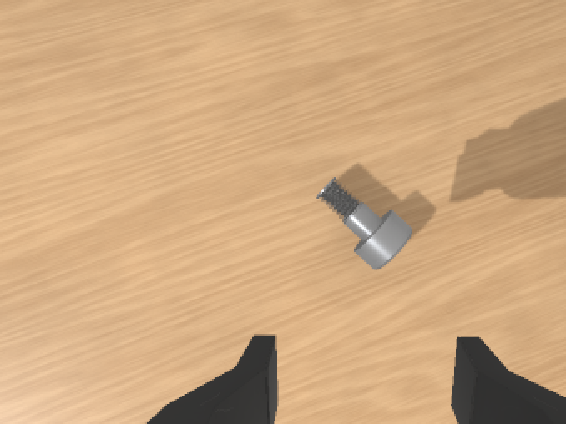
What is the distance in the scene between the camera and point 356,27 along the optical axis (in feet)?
0.885

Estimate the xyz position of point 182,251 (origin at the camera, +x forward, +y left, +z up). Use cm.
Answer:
(25.4, 5.3, -2.2)

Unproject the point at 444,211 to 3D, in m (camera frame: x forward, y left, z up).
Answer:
(0.259, -0.095, 0.000)

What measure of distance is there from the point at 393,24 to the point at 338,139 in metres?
0.078

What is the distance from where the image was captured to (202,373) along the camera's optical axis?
0.247 meters

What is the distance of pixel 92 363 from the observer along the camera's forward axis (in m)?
0.247

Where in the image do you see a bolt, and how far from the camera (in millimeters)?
(369, 226), 234 millimeters

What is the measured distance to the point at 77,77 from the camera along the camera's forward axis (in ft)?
0.863

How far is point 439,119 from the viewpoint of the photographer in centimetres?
26.5

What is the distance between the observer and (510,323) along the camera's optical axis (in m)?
0.253

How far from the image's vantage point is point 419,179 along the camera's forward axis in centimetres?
26.1

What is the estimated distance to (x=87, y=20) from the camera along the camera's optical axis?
267mm
